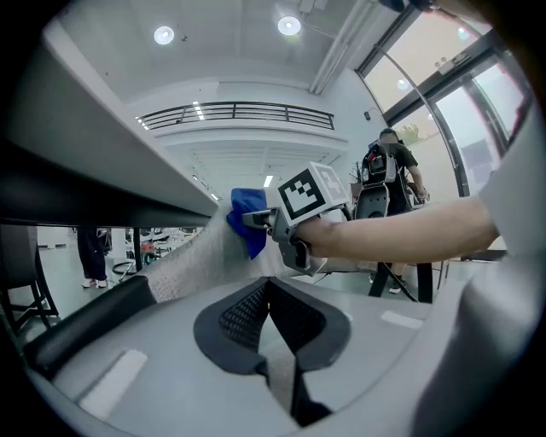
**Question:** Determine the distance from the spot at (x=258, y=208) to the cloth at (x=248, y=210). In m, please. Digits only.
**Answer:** 0.02

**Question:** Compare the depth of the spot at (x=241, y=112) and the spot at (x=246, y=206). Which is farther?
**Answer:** spot at (x=241, y=112)

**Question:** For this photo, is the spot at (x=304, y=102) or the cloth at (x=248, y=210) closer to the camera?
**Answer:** cloth at (x=248, y=210)

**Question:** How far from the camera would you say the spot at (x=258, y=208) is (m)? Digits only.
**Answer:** 0.27

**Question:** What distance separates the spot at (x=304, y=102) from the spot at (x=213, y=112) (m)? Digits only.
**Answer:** 2.47

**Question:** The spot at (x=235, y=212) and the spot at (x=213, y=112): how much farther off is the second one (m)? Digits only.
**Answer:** 2.17

